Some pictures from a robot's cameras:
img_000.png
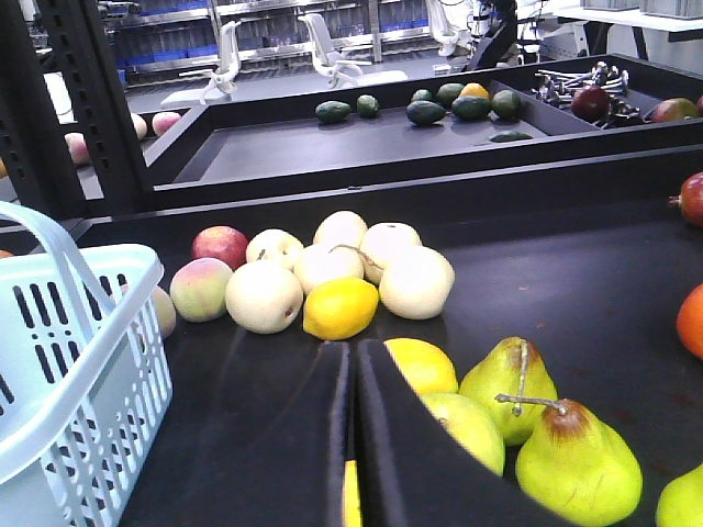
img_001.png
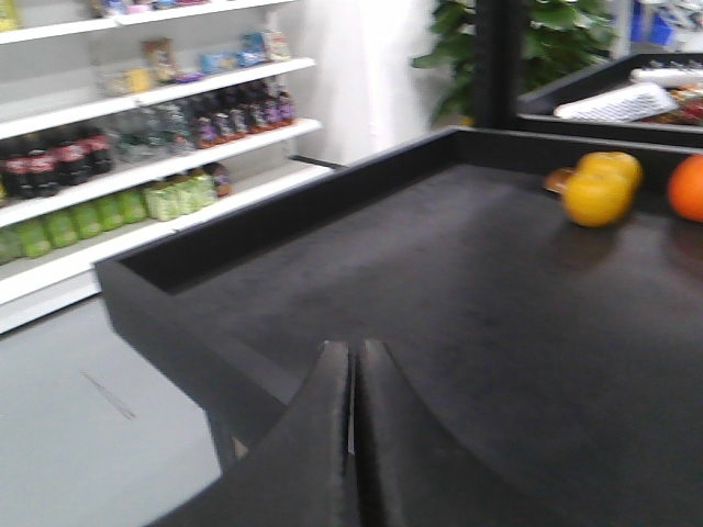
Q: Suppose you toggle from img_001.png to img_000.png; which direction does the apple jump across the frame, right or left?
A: left
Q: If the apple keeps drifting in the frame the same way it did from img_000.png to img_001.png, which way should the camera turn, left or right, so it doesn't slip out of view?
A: right
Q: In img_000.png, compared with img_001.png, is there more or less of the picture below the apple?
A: less
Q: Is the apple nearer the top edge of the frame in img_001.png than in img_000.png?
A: yes
